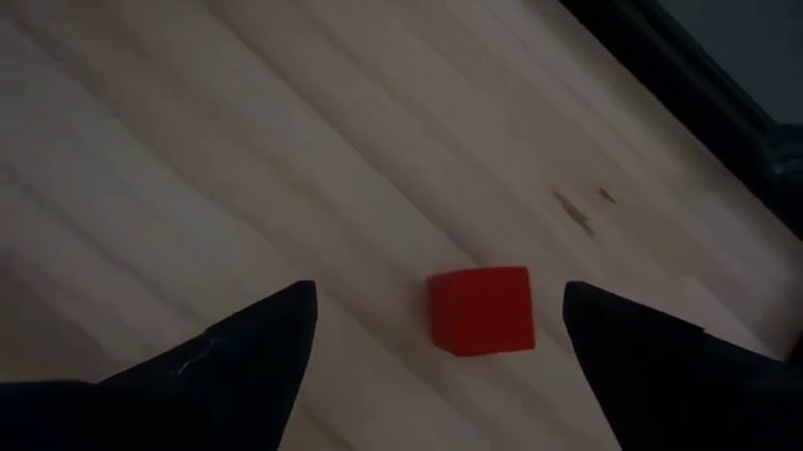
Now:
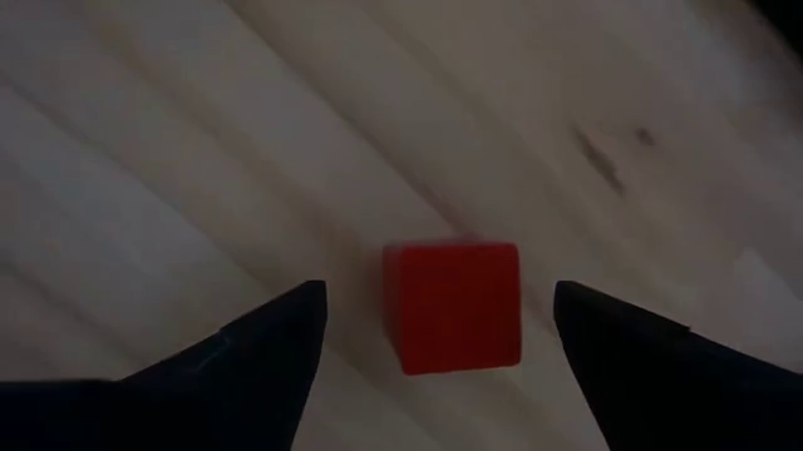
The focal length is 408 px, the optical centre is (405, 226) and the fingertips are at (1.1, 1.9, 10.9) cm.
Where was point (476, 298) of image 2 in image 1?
[504, 302]
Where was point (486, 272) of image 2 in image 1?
[506, 287]
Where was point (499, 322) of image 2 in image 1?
[519, 318]
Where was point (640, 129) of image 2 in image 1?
[600, 189]
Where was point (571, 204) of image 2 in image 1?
[557, 243]
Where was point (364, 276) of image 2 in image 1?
[412, 297]
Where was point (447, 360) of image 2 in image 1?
[485, 344]
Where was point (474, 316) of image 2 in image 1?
[502, 314]
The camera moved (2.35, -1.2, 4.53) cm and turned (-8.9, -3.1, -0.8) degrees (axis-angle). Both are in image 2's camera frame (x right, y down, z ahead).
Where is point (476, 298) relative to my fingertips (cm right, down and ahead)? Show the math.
Same point in image 1: (504, 302)
Lens distortion: small
Corrected for the turn = (504, 302) rotated by (8.9, 3.1, 0.8) degrees = (525, 240)
Shift in y = 240 - 298 = -58 px
Pixels from centre = 240 - 226 = 14 px
Depth = (focal length * move down - pixels from centre * move ahead) / shift = (408 * (-1.2) - 14 * 4.53) / (-58) = (-489.6 - 63.42) / (-58) = -553.02 / (-58) = 9.5 cm
Right of the camera = (x - centre x) * depth / focal length = (476 - 405) * 9.5 / 408 = 1.7 cm
Down from the camera = (y - centre y) * depth / focal length = (298 - 226) * 9.5 / 408 = 1.7 cm
Offset = (right, down, depth) - fingertips = (1.7, 1.7, 9.5) - (1.1, 1.9, 10.9) = (0.6, -0.2, -1.4) cm
Between the fingers? yes
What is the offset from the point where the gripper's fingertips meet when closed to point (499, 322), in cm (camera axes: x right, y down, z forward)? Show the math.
Same point in image 1: (519, 318)
Lens distortion: small
Corrected for the turn = (519, 318) rotated by (8.9, 3.1, 0.8) degrees = (539, 256)
Shift in y = 256 - 322 = -66 px
Pixels from centre = 256 - 226 = 30 px
Depth = (focal length * move down - pixels from centre * move ahead) / shift = (408 * (-1.2) - 30 * 4.53) / (-66) = (-489.6 - 135.9) / (-66) = -625.5 / (-66) = 9.5 cm
Right of the camera = (x - centre x) * depth / focal length = (499 - 405) * 9.5 / 408 = 2.2 cm
Down from the camera = (y - centre y) * depth / focal length = (322 - 226) * 9.5 / 408 = 2.2 cm
Offset = (right, down, depth) - fingertips = (2.2, 2.2, 9.5) - (1.1, 1.9, 10.9) = (1.1, 0.3, -1.4) cm
Between the fingers? yes
